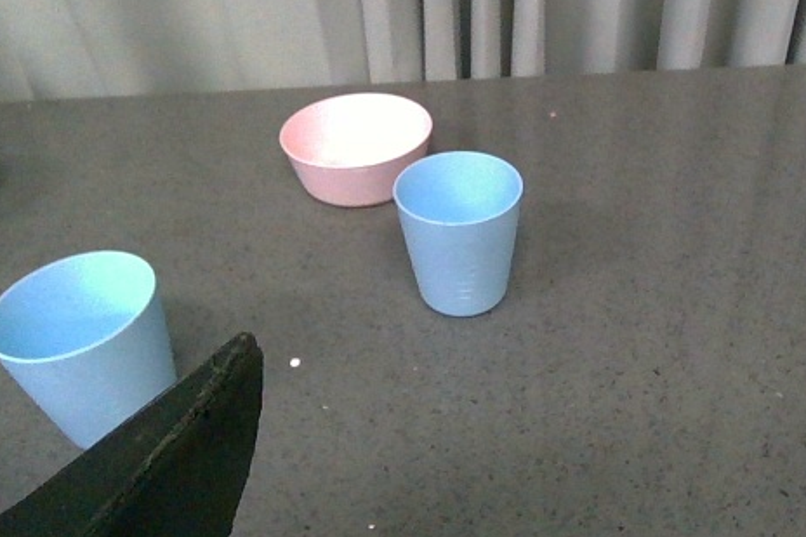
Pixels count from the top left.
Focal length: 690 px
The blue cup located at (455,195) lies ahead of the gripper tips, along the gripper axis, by 31 cm.
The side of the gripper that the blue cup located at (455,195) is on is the left.
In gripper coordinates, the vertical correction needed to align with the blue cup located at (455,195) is 16 cm down.
